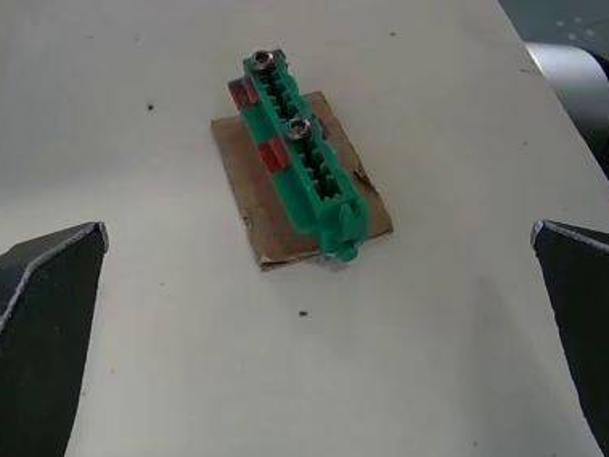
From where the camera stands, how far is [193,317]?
0.400ft

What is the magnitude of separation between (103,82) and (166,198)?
0.139 feet

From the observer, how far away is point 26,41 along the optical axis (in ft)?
0.549

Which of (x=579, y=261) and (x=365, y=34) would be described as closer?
(x=579, y=261)

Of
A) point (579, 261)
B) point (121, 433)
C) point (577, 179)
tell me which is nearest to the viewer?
point (579, 261)

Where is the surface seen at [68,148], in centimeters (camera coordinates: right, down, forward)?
(-5.6, -1.9, 14.6)

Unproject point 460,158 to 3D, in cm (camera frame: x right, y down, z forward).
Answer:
(3.5, -1.6, 14.3)

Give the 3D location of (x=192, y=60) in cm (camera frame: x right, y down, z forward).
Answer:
(-3.0, -4.4, 16.2)

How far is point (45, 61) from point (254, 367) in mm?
103

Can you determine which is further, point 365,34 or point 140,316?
point 365,34

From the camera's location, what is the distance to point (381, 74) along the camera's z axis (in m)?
0.158

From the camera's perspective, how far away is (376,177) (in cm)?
14.0

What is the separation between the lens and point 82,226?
0.104 metres

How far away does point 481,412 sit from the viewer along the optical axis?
111 millimetres

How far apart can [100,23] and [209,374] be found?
10.8cm

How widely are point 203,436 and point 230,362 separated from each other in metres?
0.014

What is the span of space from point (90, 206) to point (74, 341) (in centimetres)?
5.1

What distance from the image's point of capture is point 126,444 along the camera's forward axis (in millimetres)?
108

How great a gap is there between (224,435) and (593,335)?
6.1 cm

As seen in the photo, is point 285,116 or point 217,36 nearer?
point 285,116

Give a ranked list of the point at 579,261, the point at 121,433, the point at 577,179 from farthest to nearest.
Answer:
1. the point at 577,179
2. the point at 121,433
3. the point at 579,261

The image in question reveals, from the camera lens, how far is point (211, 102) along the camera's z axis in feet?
0.499

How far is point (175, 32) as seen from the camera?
0.167 m
